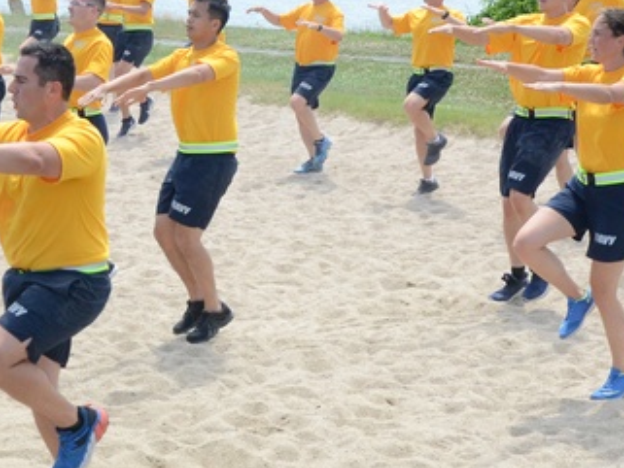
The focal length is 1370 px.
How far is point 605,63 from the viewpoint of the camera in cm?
778

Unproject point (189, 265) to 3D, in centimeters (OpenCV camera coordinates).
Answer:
(-80, 20, 899)

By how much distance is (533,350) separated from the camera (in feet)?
29.3

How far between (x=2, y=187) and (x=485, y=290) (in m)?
5.10

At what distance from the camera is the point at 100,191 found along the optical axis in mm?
5835

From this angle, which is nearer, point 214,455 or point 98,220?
point 98,220

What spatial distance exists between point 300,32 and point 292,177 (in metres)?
1.51

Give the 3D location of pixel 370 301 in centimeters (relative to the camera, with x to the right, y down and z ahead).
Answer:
(40, 48, 993)

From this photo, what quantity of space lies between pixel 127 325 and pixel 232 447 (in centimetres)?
239

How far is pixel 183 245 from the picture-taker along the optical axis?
8.93m

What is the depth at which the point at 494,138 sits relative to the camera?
588 inches

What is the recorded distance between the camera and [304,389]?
814 cm

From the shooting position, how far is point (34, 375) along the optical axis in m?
5.81

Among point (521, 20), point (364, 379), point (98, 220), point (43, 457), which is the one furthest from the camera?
point (521, 20)

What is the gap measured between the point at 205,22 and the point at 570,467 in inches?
131

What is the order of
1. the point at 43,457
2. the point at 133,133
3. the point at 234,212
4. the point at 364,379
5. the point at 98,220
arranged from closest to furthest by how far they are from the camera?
1. the point at 98,220
2. the point at 43,457
3. the point at 364,379
4. the point at 234,212
5. the point at 133,133

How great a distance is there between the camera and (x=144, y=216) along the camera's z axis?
12468 mm

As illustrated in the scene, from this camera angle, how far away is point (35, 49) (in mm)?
5505

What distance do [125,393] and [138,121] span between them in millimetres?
9063

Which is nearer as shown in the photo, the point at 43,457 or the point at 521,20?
the point at 43,457

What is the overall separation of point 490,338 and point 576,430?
5.23ft

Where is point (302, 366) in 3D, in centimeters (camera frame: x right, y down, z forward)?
(-7, 82, 857)

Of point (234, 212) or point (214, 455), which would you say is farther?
point (234, 212)
